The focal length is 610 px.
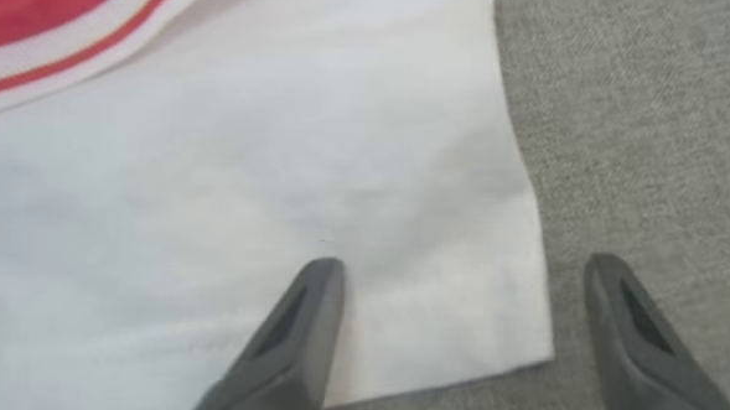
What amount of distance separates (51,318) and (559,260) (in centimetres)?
9.1

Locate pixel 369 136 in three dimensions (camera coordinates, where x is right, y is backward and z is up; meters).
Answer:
(0.001, -0.115, 0.012)

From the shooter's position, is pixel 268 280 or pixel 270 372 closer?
pixel 270 372

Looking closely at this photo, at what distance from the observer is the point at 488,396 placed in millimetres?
93

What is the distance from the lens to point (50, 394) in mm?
115

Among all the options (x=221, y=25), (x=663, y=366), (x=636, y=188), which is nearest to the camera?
(x=663, y=366)

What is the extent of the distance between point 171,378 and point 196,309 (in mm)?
12

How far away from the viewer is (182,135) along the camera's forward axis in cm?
12.2

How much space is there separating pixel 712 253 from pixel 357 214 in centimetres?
6.2

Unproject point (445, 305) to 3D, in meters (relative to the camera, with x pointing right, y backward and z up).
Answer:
(0.014, -0.105, -0.017)

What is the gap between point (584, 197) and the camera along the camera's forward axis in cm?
10.4

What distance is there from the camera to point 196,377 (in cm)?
10.8

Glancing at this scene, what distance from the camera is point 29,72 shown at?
139mm

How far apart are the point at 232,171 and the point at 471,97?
0.05m

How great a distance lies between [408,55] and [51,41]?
0.07 m

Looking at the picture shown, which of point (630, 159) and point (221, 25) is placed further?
point (221, 25)

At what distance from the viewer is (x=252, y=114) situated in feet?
0.40

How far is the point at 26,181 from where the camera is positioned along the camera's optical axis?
0.12m

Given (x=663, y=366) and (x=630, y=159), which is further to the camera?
(x=630, y=159)

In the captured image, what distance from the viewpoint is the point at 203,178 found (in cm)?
12.0

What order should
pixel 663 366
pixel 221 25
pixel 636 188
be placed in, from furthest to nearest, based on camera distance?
pixel 221 25 → pixel 636 188 → pixel 663 366

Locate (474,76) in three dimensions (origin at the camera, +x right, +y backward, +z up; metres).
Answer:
(0.021, -0.117, 0.025)

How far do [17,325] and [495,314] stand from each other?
0.09 meters
